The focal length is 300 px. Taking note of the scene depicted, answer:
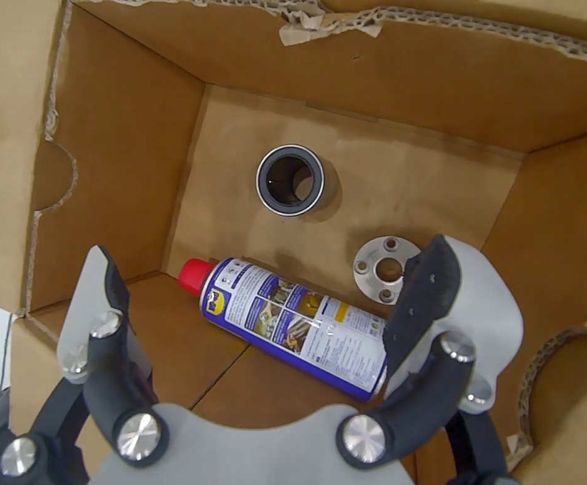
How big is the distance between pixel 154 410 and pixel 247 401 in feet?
0.528

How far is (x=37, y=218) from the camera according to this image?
0.615 ft

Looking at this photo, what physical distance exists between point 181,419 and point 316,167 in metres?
0.175

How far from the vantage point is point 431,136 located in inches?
9.50

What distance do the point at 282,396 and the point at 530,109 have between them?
0.231 m

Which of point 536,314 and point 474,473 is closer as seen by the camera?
point 474,473

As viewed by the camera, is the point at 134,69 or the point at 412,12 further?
the point at 134,69

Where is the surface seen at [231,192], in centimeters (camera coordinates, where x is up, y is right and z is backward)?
(5.2, -6.5, -30.2)

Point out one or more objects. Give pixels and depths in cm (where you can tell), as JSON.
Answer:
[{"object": "red cap", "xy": [195, 276], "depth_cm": 27.4}, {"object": "round metal flange", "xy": [376, 269], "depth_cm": 25.3}, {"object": "black ring-shaped cylinder", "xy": [291, 178]}]

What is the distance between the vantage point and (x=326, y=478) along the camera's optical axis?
5.5cm

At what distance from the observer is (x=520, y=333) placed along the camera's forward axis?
0.077 metres

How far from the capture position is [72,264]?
0.226 m

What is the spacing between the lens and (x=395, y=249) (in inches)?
9.53

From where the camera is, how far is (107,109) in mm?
203

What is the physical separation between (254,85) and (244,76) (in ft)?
0.062

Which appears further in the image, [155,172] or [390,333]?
[155,172]

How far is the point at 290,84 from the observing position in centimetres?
22.3

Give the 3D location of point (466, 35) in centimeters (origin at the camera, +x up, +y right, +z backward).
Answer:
(7.4, 6.2, -10.3)
